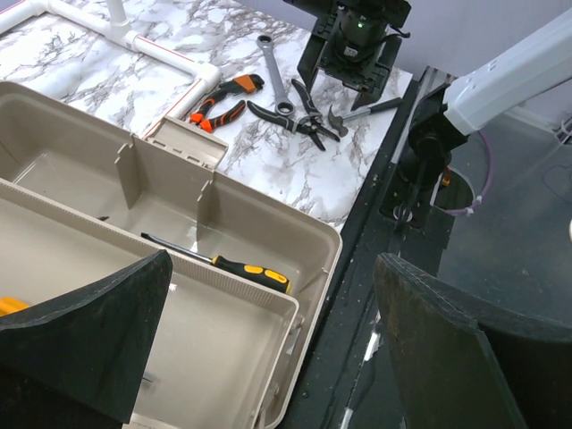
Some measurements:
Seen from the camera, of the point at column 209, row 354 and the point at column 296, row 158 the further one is the point at column 296, row 158.
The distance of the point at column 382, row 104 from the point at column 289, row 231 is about 15 in.
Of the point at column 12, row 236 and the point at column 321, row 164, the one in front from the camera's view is the point at column 12, row 236.
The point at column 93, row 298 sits 4 in from the camera.
